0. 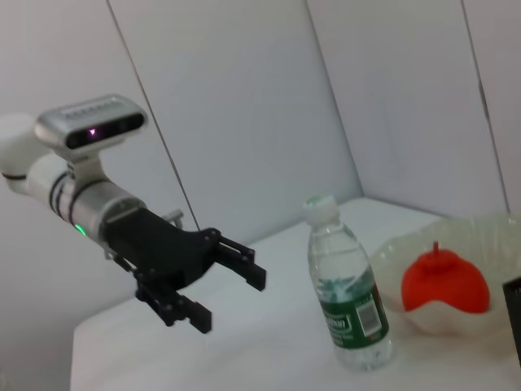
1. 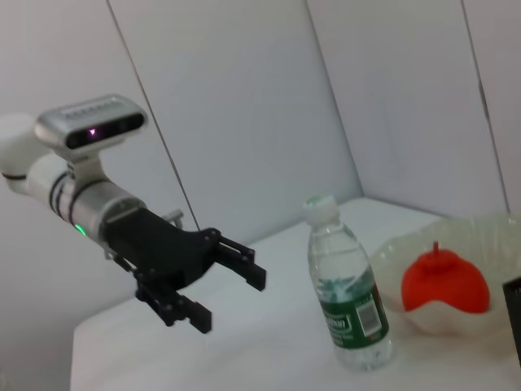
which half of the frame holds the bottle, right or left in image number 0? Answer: right
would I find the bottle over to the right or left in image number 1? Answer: right
